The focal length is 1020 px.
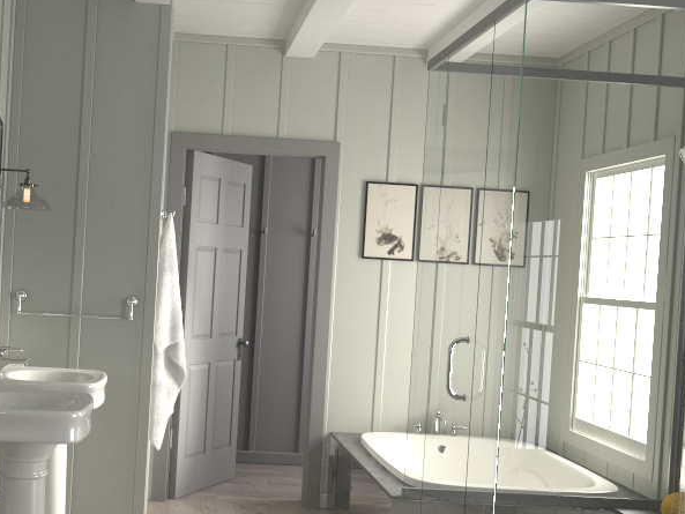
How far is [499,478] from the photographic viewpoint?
3.33 meters

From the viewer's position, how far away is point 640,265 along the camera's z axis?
3405mm

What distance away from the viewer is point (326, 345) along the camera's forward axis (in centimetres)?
612

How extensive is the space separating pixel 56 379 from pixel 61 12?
1795 mm

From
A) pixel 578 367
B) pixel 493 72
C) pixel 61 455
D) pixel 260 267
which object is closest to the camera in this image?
pixel 578 367

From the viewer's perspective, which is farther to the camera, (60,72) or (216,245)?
(216,245)

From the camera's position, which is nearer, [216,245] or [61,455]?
[61,455]

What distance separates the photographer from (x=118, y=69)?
16.2 ft

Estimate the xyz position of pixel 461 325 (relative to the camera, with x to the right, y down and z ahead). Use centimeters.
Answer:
(43, 25, 381)

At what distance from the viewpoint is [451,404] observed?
387 centimetres

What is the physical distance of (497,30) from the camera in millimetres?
3621

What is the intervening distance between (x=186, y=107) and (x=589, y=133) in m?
3.17

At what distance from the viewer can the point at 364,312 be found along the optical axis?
618 centimetres

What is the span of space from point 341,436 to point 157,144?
2123 mm

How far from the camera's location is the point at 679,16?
3.43m

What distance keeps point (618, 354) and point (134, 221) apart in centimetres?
250

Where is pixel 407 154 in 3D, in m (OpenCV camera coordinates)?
(0.38, -0.61, 6.24)

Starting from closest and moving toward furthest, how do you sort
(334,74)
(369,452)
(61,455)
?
(61,455) < (369,452) < (334,74)

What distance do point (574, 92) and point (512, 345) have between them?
0.83m

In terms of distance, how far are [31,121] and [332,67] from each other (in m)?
1.99

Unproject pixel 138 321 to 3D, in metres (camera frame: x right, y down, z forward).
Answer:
(-1.01, 0.32, 4.95)

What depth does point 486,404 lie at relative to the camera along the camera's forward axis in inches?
136

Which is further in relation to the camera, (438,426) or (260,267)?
(260,267)
